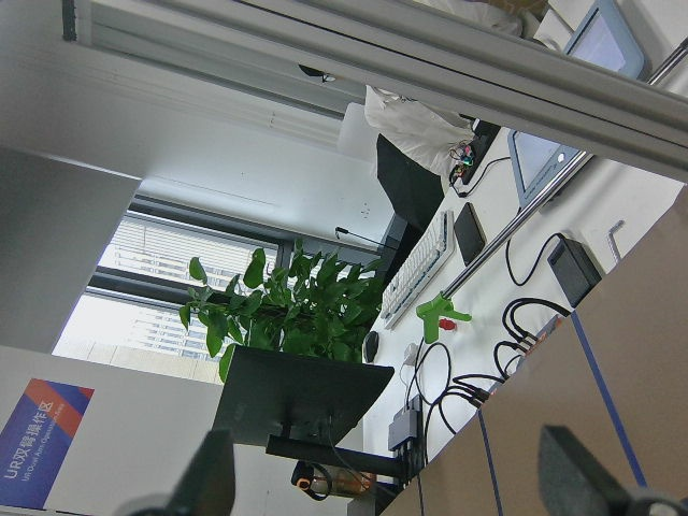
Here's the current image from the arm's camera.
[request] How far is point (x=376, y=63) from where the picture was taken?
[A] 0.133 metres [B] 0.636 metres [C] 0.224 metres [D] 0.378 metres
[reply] D
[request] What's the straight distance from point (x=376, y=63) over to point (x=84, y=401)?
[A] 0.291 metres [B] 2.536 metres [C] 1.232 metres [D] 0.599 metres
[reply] B
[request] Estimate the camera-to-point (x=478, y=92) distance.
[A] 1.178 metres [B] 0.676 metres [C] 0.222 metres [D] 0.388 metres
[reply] D
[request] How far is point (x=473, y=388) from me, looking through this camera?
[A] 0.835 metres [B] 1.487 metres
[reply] A
